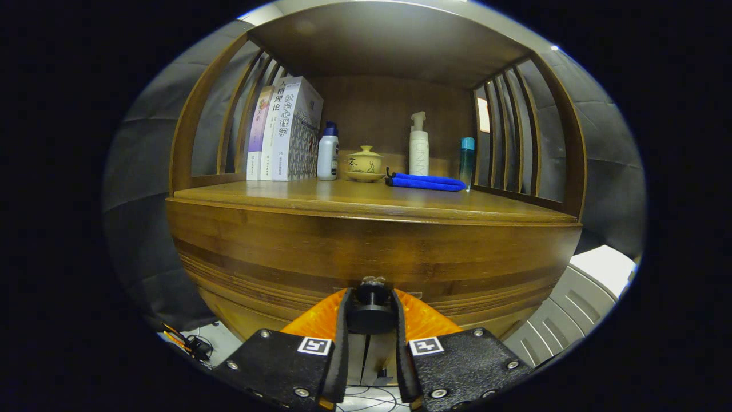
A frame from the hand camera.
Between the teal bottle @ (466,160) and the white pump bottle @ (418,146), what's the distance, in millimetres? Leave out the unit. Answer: 116
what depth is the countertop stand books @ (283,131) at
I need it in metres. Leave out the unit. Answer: 0.278
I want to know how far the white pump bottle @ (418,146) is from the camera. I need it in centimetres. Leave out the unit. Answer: 36.7
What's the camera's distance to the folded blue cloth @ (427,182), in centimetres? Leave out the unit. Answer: 30.5
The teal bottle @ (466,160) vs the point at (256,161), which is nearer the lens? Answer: point at (256,161)
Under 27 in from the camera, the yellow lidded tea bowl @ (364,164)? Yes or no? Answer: Yes.
